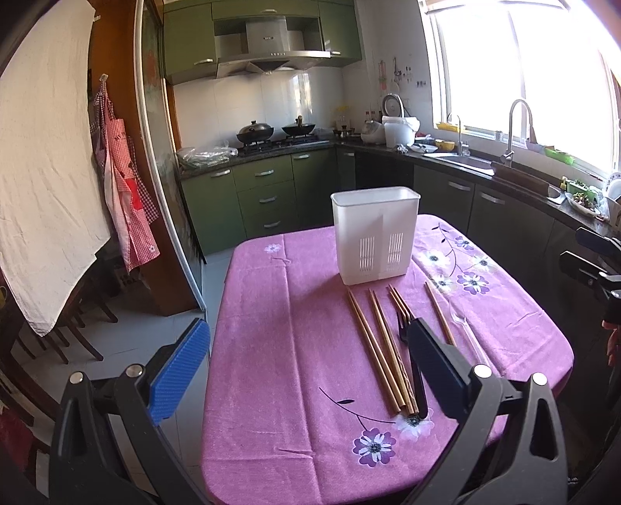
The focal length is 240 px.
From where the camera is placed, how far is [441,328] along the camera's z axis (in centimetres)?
31.5

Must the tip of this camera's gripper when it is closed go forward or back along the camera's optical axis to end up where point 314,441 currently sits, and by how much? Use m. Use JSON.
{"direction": "forward", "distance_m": 0.075}

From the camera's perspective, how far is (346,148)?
1.71 meters

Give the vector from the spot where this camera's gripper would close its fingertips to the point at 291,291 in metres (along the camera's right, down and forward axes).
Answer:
(-0.030, 0.033, 0.305)

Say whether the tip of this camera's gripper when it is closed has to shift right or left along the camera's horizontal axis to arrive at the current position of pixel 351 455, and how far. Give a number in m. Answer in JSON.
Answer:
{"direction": "right", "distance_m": 0.047}

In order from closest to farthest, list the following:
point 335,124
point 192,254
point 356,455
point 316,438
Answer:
point 356,455 < point 316,438 < point 192,254 < point 335,124

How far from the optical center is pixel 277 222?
2.00 m

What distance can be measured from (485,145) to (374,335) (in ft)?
5.04

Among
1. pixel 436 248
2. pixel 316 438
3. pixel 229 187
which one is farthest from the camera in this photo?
pixel 229 187

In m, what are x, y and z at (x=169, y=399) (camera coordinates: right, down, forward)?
(-0.054, 0.056, 0.069)

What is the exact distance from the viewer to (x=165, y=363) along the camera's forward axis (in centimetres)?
7.4

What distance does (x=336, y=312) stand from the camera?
0.38m

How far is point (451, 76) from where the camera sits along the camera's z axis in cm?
117.5

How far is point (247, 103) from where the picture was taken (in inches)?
73.94

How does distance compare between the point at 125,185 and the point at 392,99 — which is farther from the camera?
the point at 392,99

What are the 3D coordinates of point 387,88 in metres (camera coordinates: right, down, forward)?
(0.711, -1.474, 1.659)

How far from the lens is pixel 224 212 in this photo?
1780mm

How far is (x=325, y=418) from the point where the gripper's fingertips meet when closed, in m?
0.19

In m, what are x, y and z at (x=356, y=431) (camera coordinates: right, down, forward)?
(0.055, 0.199, 0.211)

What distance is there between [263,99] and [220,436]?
95.58 inches

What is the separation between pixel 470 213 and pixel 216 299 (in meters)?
1.58

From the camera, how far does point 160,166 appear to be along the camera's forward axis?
1.13m

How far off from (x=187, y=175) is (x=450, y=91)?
209.9 centimetres

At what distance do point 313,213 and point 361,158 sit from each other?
681 millimetres

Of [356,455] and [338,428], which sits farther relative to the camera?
[338,428]

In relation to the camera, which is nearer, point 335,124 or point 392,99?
point 392,99

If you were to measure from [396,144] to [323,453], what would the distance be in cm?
160.7
